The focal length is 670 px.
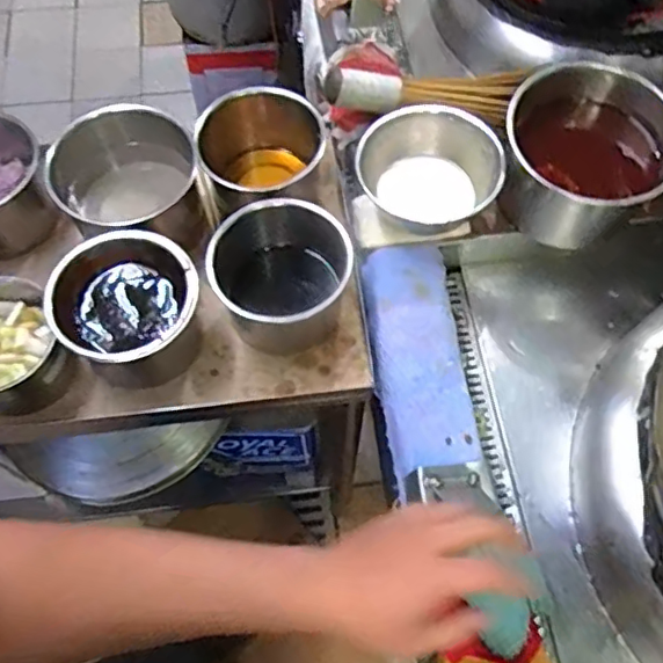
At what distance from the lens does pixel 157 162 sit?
883mm

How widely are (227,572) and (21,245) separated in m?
0.580

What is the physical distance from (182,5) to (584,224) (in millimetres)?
1051

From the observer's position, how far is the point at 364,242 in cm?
83.3

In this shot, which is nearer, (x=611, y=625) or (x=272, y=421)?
(x=611, y=625)

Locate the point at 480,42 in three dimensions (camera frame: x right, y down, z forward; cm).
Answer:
(22.2, -43.1, 99.8)

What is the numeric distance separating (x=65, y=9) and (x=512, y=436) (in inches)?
79.93

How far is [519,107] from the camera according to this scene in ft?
2.586

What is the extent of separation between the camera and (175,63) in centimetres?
182.6

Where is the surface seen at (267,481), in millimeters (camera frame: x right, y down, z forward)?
(-115, 268, 1196)

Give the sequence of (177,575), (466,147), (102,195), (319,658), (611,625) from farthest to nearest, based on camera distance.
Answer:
(319,658)
(102,195)
(466,147)
(611,625)
(177,575)

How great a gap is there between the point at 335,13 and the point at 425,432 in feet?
2.049

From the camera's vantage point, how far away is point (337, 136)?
907 mm

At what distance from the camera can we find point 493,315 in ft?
2.784

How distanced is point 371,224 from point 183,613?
540 millimetres

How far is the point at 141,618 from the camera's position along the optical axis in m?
0.405

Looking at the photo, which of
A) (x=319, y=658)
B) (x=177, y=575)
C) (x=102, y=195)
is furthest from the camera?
(x=319, y=658)

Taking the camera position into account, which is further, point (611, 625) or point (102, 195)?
point (102, 195)

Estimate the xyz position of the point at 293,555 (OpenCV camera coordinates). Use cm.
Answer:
(-2.6, 15.5, 46.3)

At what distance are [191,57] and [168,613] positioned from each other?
1.450m

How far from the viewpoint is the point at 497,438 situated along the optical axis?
78.6 centimetres

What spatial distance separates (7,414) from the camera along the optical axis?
758 millimetres

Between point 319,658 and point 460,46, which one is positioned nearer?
point 460,46
